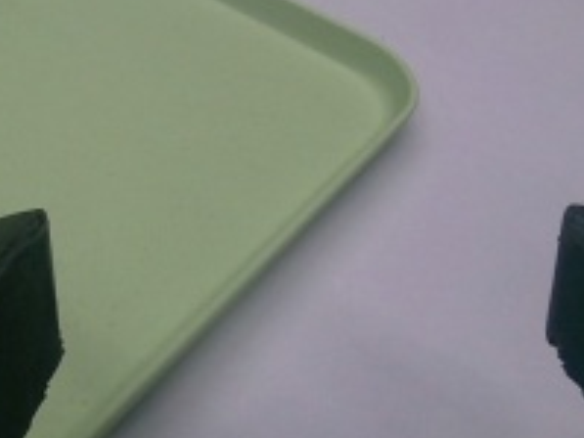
3D distance between the point at (x=121, y=219) and the point at (x=559, y=95) (millimetres) ... 196
distance between the point at (x=180, y=51) and the point at (x=215, y=348) (millimetres) ... 128
point-to-point distance the point at (x=380, y=121)–the point at (x=171, y=289) (millimetres) ... 106
the point at (x=171, y=289) camera depth (millimetres) ... 165
